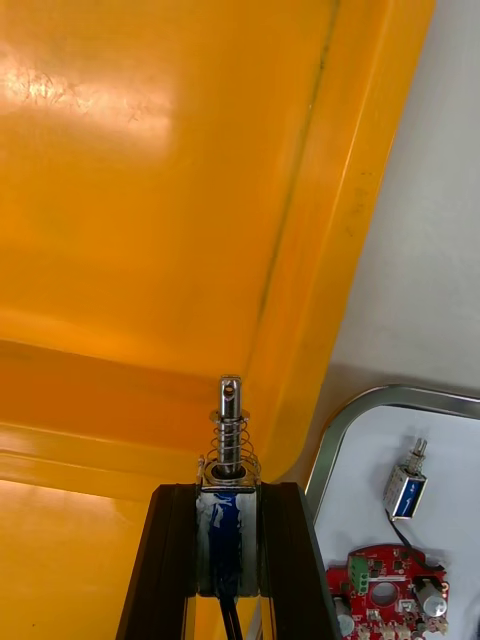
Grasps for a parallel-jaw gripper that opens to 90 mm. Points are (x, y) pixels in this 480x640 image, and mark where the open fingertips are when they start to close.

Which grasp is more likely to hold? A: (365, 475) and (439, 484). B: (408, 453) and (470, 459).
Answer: A

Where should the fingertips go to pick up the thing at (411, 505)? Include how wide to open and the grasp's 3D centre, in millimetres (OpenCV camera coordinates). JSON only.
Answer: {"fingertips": [[375, 475], [429, 486]], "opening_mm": 38, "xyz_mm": [112, 111, 252]}

